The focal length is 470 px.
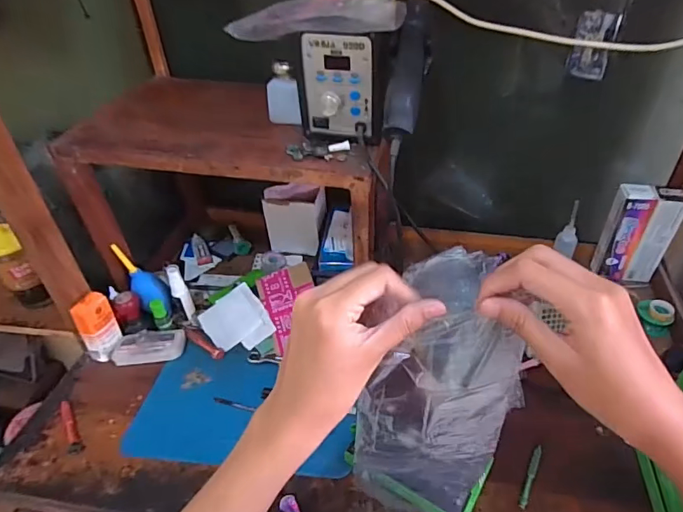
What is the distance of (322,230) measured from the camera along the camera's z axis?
2.751ft

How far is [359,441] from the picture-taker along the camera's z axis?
0.560 meters

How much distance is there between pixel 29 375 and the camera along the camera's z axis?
1356mm

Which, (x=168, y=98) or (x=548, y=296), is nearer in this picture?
(x=548, y=296)

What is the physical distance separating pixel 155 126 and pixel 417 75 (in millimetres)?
345

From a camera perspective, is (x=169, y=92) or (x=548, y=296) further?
(x=169, y=92)

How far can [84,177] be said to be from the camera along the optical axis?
0.647m

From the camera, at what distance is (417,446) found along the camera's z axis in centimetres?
55.2

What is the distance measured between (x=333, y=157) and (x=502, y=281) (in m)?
0.342

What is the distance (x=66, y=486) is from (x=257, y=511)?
1.400 feet

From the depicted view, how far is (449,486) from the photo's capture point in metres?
0.519

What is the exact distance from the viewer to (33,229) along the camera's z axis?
0.610 m

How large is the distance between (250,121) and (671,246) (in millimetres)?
702

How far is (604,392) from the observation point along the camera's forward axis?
234 millimetres

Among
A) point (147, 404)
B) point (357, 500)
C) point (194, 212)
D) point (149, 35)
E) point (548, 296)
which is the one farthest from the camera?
point (194, 212)

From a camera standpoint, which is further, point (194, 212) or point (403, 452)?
point (194, 212)

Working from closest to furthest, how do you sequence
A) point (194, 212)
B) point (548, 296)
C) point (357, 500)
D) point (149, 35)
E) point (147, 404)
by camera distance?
point (548, 296)
point (357, 500)
point (147, 404)
point (149, 35)
point (194, 212)

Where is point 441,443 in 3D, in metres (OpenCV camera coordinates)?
(0.119, 0.220, 0.545)

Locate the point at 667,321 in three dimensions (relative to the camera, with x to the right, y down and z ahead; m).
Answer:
(0.504, 0.100, 0.681)

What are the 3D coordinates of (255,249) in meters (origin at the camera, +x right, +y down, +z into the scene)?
(-0.158, -0.012, 0.899)

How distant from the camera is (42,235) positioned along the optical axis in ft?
2.033

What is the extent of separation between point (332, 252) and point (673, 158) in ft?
1.835

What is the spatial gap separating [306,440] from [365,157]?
0.360 meters
